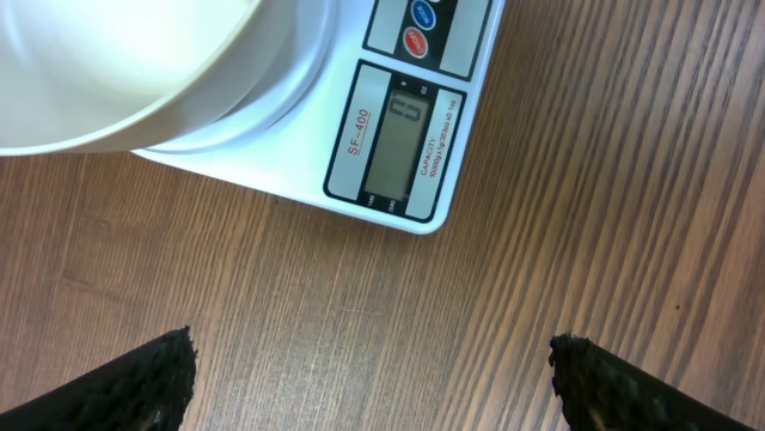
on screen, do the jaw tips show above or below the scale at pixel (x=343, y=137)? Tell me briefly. The jaw tips appear below the scale at pixel (x=343, y=137) in the image.
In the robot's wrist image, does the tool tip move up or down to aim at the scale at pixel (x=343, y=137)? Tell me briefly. Shift up.
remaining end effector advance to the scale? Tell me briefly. 4.4 inches ahead.
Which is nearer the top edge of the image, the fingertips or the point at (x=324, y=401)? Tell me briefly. The fingertips are closer to the top edge than the point at (x=324, y=401).
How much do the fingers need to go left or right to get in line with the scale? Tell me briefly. Estimate: 0.7 inches left.
